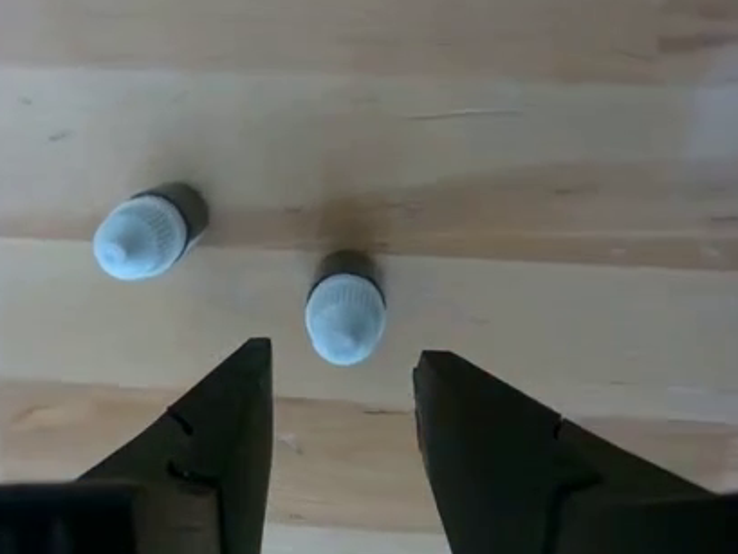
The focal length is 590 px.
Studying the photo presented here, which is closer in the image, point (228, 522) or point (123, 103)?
point (228, 522)

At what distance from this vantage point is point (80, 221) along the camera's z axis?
0.503 ft

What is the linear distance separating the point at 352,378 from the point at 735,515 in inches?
5.14

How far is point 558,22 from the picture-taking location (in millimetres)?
148

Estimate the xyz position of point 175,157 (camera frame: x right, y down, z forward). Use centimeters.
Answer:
(-5.2, -3.2, 15.1)

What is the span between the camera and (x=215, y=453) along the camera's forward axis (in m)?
0.063

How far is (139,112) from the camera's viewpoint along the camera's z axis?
0.147m

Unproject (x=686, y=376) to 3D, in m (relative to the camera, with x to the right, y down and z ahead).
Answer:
(0.088, 0.028, 0.175)

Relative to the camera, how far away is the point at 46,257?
0.510 ft

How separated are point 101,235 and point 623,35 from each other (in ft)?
0.435

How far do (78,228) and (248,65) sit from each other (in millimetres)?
65

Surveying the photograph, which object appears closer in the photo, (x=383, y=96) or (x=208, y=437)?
(x=208, y=437)

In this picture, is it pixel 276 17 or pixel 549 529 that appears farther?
pixel 276 17

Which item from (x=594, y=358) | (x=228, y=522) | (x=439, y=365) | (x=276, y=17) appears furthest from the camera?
(x=594, y=358)

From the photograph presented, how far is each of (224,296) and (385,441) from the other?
0.209 ft

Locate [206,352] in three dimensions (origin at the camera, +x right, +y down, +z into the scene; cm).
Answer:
(-4.7, 2.2, 16.5)

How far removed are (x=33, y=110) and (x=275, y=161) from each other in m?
0.066

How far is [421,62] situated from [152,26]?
6.9 centimetres

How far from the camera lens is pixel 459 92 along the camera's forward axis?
15.1cm

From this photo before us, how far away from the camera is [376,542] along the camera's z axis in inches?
7.24

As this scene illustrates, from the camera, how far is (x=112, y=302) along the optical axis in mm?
160

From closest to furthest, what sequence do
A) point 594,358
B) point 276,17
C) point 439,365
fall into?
point 439,365, point 276,17, point 594,358

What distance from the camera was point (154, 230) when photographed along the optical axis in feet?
0.388
